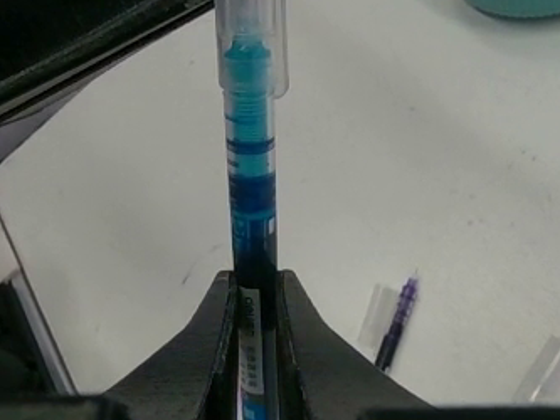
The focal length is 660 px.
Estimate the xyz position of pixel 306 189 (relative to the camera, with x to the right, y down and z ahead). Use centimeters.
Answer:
(1.9, -1.6, 48.8)

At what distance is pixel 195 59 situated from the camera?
60.1cm

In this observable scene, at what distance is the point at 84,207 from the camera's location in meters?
0.574

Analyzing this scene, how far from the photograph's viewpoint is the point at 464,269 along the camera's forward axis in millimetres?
412

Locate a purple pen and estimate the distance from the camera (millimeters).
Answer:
(396, 328), 410 millimeters

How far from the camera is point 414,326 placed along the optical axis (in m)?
0.409

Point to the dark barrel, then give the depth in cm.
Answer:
(249, 192), 12.9 cm

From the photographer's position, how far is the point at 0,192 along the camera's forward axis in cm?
63.2

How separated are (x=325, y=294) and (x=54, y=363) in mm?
222

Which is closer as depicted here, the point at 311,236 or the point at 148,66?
the point at 311,236

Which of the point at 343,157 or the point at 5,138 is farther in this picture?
the point at 5,138

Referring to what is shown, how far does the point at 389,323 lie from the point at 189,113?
266 mm

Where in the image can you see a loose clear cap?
(542, 368)

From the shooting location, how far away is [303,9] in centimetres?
57.3

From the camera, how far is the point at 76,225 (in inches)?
22.36

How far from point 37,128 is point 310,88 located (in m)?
0.322

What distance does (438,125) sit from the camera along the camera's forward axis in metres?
0.467

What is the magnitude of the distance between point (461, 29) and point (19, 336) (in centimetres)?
41.7

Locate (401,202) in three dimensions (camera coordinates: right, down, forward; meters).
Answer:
(0.082, -0.005, 0.452)

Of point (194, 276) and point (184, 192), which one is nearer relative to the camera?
point (194, 276)
